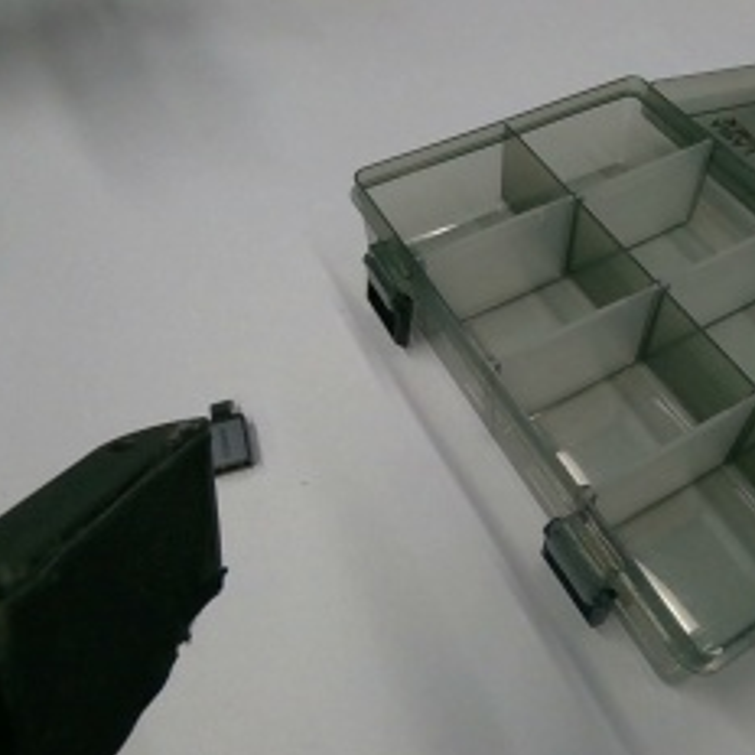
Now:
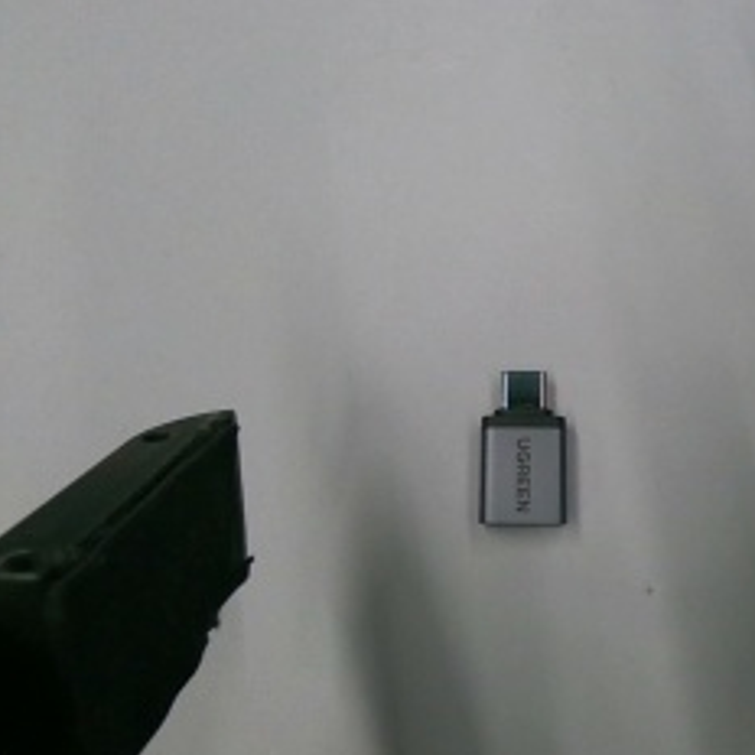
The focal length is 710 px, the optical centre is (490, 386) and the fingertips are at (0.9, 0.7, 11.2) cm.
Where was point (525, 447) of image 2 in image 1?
[224, 430]
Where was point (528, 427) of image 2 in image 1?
[225, 421]
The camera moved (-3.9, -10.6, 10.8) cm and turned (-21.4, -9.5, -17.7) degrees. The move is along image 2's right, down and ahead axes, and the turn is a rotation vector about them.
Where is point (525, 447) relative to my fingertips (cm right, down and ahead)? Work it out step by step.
In image 1: (224, 430)
Lens distortion: small
Without the rotation = (224, 430) rotated by (21.4, 9.5, 17.7) degrees = (379, 97)
Shift in y = 97 - 447 = -350 px
Pixels from centre = 97 - 386 = -289 px
Depth = (focal length * move down - pixels from centre * move ahead) / shift = (710 * (-10.6) - (-289) * 10.8) / (-350) = (-7526 - (-3121.2)) / (-350) = -4404.8 / (-350) = 12.6 cm
Right of the camera = (x - centre x) * depth / focal length = (525 - 490) * 12.6 / 710 = 0.6 cm
Down from the camera = (y - centre y) * depth / focal length = (447 - 386) * 12.6 / 710 = 1.1 cm
Offset = (right, down, depth) - fingertips = (0.6, 1.1, 12.6) - (0.9, 0.7, 11.2) = (-0.3, 0.4, 1.4) cm
Is that point where the fingertips would close? maybe
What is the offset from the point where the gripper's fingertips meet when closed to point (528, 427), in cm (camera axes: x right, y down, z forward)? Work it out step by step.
In image 1: (225, 421)
Lens distortion: small
Without the rotation = (225, 421) rotated by (21.4, 9.5, 17.7) degrees = (382, 87)
Shift in y = 87 - 427 = -340 px
Pixels from centre = 87 - 386 = -299 px
Depth = (focal length * move down - pixels from centre * move ahead) / shift = (710 * (-10.6) - (-299) * 10.8) / (-340) = (-7526 - (-3229.2)) / (-340) = -4296.8 / (-340) = 12.6 cm
Right of the camera = (x - centre x) * depth / focal length = (528 - 490) * 12.6 / 710 = 0.7 cm
Down from the camera = (y - centre y) * depth / focal length = (427 - 386) * 12.6 / 710 = 0.7 cm
Offset = (right, down, depth) - fingertips = (0.7, 0.7, 12.6) - (0.9, 0.7, 11.2) = (-0.2, 0.0, 1.4) cm
Is that point where the fingertips would close? maybe
